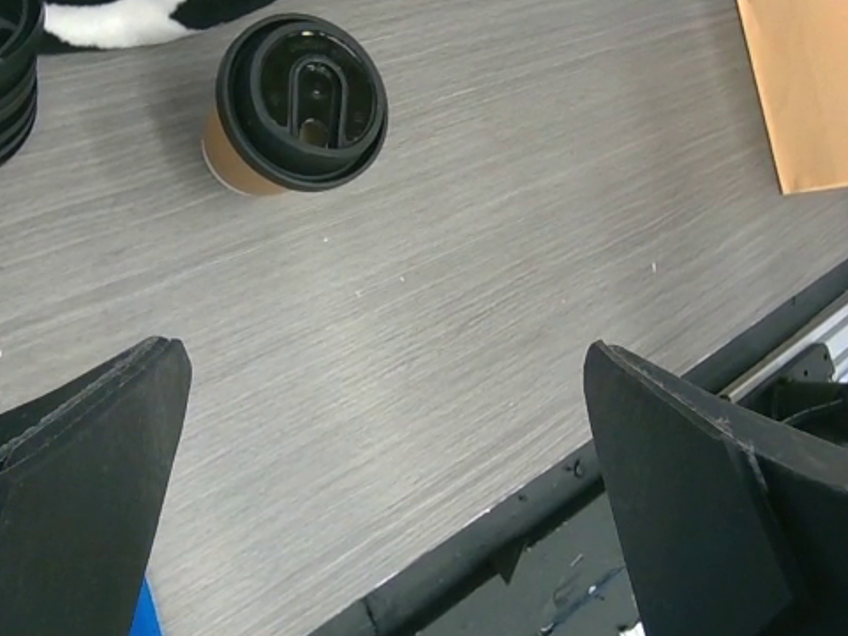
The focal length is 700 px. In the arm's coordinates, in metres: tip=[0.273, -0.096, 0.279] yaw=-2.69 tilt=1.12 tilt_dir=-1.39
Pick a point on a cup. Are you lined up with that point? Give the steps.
Cup: at (300, 111)
Going straight down, the gripper lands at: (153, 371)
Gap right in the image ≈ 0.042 m
Gap up in the image ≈ 0.121 m
Image right, in the arm's axes = (cos(yaw), sin(yaw)) = (cos(-2.69), sin(-2.69)) = (-0.900, -0.436)
Image up, in the arm's axes = (-sin(yaw), cos(yaw)) = (0.436, -0.900)
Move = gap right × image right + gap up × image up = 0.042 × (-0.900, -0.436) + 0.121 × (0.436, -0.900) = (0.015, -0.127) m
New position = tip + move = (0.273, -0.096) + (0.015, -0.127) = (0.288, -0.223) m
Distance to move = √(0.015² + (-0.127)²) = 0.128 m
Lined up (within 0.02 m)? 0.128 ≥ 0.02, so no
